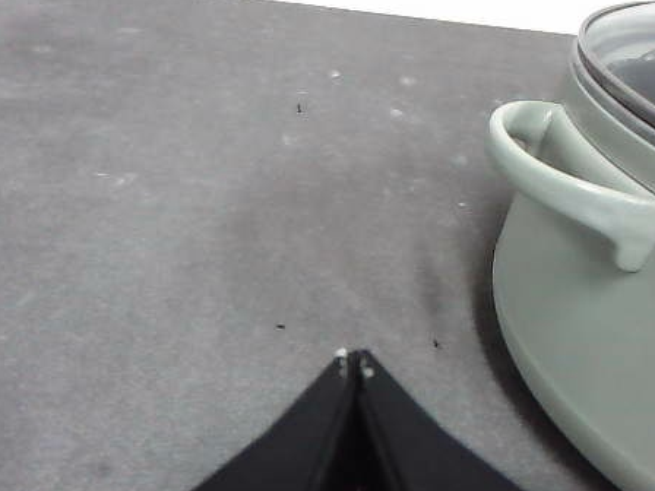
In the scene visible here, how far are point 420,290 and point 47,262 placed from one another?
0.187 meters

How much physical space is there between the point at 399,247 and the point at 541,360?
13.5 centimetres

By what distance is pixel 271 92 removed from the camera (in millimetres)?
530

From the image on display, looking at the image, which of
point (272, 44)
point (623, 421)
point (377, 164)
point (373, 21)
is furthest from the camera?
point (373, 21)

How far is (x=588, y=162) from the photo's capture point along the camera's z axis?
0.705 ft

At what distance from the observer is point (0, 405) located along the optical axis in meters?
0.262

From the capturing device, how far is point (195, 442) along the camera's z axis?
257 mm

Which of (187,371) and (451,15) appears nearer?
(187,371)

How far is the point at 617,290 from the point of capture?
21.0 centimetres

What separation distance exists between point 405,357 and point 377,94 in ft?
0.991

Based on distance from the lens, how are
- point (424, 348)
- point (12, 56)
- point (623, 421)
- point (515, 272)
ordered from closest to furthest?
1. point (623, 421)
2. point (515, 272)
3. point (424, 348)
4. point (12, 56)

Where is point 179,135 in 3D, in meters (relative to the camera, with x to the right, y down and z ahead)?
(-0.101, -0.075, 0.456)

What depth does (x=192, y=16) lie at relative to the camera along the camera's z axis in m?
0.661

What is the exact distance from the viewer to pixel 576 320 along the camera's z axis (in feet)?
0.754

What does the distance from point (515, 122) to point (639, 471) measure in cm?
12.6

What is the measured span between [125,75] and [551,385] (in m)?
0.416

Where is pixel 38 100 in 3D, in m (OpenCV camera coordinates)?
(-0.202, -0.102, 0.477)

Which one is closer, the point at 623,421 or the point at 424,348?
the point at 623,421

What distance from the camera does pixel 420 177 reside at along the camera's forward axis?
1.443ft

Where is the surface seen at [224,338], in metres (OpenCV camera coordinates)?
(-0.046, 0.042, 0.302)

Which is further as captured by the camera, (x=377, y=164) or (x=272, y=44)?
(x=272, y=44)

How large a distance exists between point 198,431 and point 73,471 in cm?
4.5

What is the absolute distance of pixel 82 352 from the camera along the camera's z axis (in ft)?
0.945
